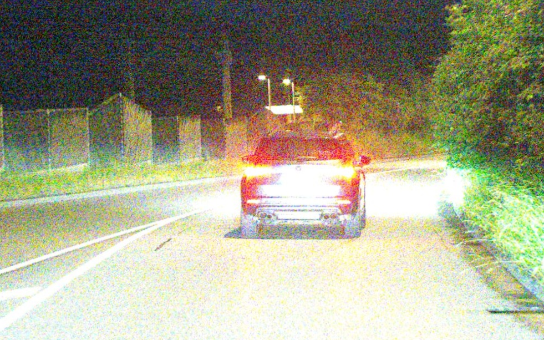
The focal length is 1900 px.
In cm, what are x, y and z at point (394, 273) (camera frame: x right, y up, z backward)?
(142, -119, -2203)

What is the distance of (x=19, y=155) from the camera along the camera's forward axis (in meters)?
44.2

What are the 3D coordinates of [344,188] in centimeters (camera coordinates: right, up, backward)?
(103, -26, -2710)

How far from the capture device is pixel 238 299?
60.0 feet

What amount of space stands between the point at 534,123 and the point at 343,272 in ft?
11.8

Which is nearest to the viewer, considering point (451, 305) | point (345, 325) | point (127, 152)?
point (345, 325)

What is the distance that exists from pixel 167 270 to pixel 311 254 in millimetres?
3629

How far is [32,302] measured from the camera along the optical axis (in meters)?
18.0

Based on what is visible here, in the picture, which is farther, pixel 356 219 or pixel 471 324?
pixel 356 219

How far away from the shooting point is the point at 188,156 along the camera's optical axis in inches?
2473

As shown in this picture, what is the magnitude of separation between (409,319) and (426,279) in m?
4.35

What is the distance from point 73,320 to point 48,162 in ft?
102

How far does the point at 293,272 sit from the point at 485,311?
5.29m

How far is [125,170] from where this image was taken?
5299cm

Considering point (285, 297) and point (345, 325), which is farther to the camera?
point (285, 297)

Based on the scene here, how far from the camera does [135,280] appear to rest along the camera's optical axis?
2041cm

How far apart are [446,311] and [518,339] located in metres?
2.32

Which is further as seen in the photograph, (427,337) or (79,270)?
(79,270)

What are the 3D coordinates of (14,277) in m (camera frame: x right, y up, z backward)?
(-2.87, -1.18, -21.13)

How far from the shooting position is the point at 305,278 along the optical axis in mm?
21180

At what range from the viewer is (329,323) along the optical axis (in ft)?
52.9

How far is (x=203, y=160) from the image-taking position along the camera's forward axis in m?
65.5

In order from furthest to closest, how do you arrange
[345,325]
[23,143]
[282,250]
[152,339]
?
1. [23,143]
2. [282,250]
3. [345,325]
4. [152,339]
